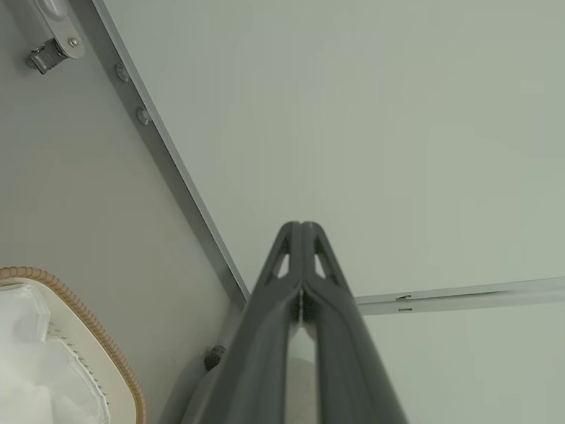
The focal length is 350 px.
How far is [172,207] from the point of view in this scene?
841 mm

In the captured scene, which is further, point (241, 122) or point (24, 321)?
point (241, 122)

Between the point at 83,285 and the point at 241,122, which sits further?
the point at 241,122

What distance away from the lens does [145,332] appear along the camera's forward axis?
0.697 m

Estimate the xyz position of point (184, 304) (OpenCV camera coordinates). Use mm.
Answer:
(-228, 217, 826)

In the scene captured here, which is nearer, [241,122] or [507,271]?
[241,122]

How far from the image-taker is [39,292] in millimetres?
379

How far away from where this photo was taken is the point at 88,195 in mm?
620

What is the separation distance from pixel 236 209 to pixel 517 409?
1118mm

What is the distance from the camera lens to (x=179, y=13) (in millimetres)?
596

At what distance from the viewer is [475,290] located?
85.2 cm

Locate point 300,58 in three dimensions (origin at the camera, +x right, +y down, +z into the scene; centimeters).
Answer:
(3.2, -26.5, 60.5)

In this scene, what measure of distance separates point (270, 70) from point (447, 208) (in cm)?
45.2

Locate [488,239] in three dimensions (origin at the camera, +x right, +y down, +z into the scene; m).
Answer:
(0.452, 0.059, 0.750)

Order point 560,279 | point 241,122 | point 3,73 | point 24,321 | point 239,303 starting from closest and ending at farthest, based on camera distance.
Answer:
point 24,321
point 3,73
point 241,122
point 560,279
point 239,303

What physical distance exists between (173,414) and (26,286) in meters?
0.507

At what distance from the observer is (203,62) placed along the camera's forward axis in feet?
2.090

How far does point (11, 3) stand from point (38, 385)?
55.7cm

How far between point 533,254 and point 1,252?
0.982m

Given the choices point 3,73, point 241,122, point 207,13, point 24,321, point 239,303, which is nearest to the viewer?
point 24,321

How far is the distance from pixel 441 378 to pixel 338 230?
652mm

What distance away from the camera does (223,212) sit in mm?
827

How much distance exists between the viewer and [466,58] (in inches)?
21.88
